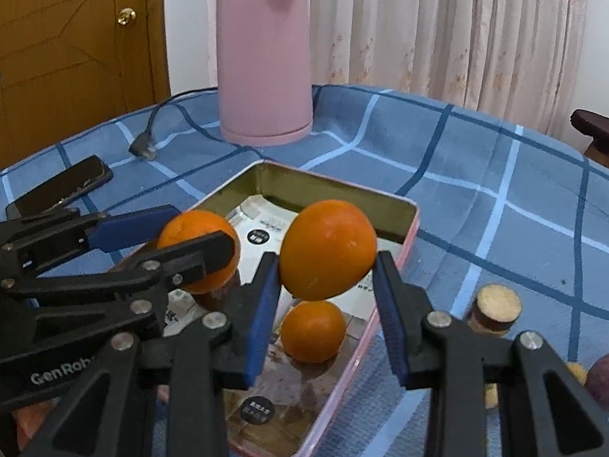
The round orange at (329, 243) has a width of 35 millimetres.
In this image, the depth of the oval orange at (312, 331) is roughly 151 millimetres.
